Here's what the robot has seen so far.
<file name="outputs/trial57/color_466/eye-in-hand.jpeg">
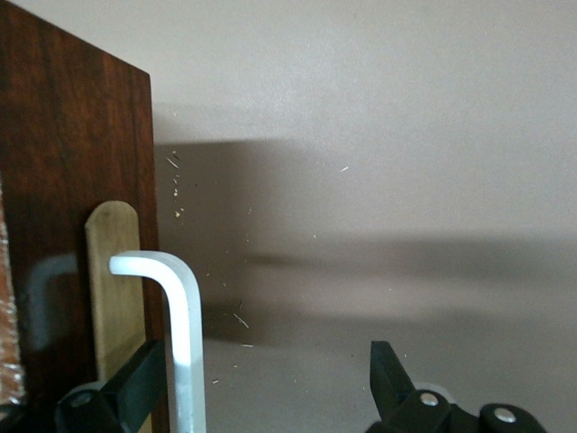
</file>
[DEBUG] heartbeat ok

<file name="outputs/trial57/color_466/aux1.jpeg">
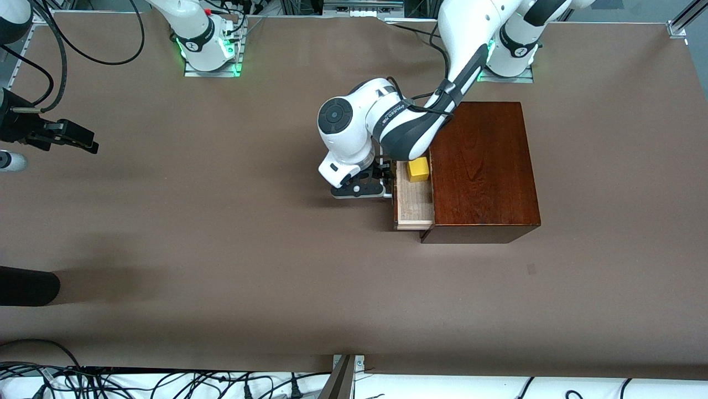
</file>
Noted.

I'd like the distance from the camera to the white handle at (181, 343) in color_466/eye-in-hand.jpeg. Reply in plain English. The z-distance from the camera to the white handle at (181, 343) in color_466/eye-in-hand.jpeg is 13.3 centimeters.
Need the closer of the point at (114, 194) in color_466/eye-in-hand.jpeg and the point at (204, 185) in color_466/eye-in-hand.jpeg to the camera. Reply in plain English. Comparing how far the point at (114, 194) in color_466/eye-in-hand.jpeg and the point at (204, 185) in color_466/eye-in-hand.jpeg are from the camera, the nearer is the point at (114, 194) in color_466/eye-in-hand.jpeg.
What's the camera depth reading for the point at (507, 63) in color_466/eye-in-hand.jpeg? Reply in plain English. The camera is separated from the point at (507, 63) in color_466/eye-in-hand.jpeg by 23.3 centimeters.
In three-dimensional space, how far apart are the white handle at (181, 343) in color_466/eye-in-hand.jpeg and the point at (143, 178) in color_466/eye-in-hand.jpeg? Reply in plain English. The straight-line distance between the white handle at (181, 343) in color_466/eye-in-hand.jpeg and the point at (143, 178) in color_466/eye-in-hand.jpeg is 7.9 centimeters.
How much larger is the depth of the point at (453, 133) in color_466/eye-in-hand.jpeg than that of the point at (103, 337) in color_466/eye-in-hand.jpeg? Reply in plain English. The depth of the point at (453, 133) in color_466/eye-in-hand.jpeg exceeds that of the point at (103, 337) in color_466/eye-in-hand.jpeg by 11.2 centimeters.
